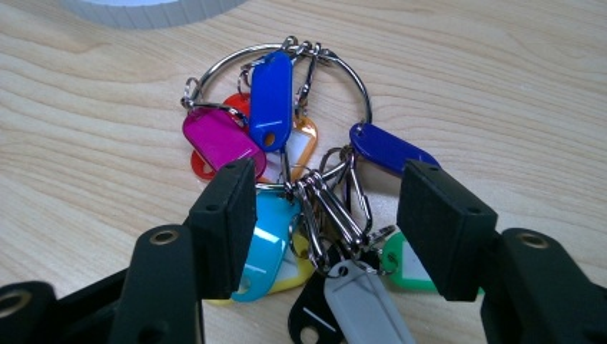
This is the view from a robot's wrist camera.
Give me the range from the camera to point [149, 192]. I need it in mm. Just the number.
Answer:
140
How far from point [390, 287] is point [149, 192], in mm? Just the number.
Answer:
111
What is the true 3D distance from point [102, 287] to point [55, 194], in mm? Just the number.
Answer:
108
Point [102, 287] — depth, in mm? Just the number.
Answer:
61
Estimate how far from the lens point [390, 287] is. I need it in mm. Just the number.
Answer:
124
